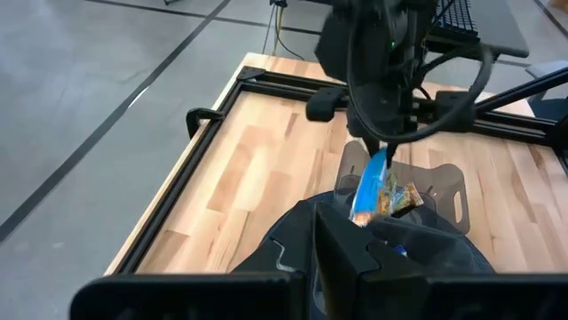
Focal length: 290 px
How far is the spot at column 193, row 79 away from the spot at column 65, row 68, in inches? 39.1
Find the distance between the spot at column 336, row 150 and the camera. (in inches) 23.5
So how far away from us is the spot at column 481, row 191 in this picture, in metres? 0.542
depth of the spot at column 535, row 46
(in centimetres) 261.3
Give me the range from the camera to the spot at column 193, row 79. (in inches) 84.0
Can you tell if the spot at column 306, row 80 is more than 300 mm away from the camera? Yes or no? yes
